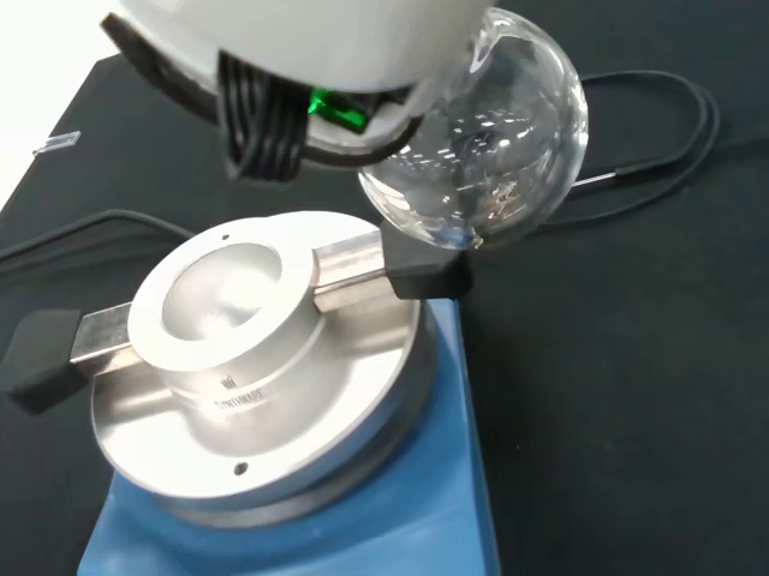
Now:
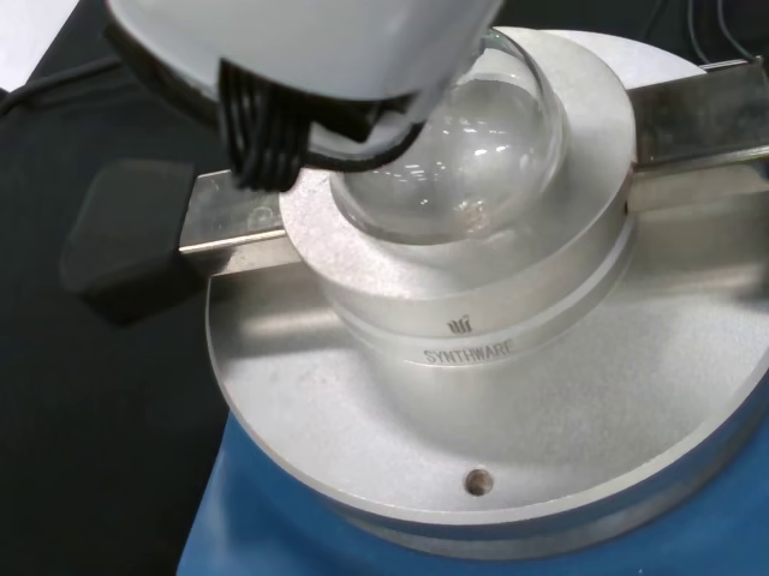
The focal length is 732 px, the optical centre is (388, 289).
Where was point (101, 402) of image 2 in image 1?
[33, 495]
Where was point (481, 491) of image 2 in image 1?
[241, 472]
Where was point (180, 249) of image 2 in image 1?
[71, 360]
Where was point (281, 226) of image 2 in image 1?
[129, 339]
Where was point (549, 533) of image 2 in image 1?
[289, 497]
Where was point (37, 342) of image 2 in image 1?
out of view
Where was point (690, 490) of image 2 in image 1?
[375, 465]
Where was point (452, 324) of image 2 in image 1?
[223, 382]
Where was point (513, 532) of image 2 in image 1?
[265, 496]
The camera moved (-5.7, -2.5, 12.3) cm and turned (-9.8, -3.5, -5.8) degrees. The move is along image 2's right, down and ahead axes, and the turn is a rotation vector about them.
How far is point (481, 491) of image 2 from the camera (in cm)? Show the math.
Match in image 1: (241, 472)
Lens distortion: small
Corrected for the turn = (241, 472) rotated by (9.8, 3.5, 5.8) degrees = (279, 329)
Shift in x = 279 - 481 = -202 px
Pixels from centre = 279 - 388 = -109 px
Depth = (focal length * move right - pixels from centre * move ahead) / shift = (732 * (-5.7) - (-109) * 12.3) / (-202) = (-4172.4 - (-1340.7)) / (-202) = -2831.7 / (-202) = 14.0 cm
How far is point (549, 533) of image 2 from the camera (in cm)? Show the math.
Match in image 1: (289, 497)
Lens distortion: small
Corrected for the turn = (289, 497) rotated by (9.8, 3.5, 5.8) degrees = (323, 358)
Shift in x = 323 - 549 = -226 px
Pixels from centre = 323 - 388 = -65 px
Depth = (focal length * move right - pixels from centre * move ahead) / shift = (732 * (-5.7) - (-65) * 12.3) / (-226) = (-4172.4 - (-799.5)) / (-226) = -3372.9 / (-226) = 14.9 cm
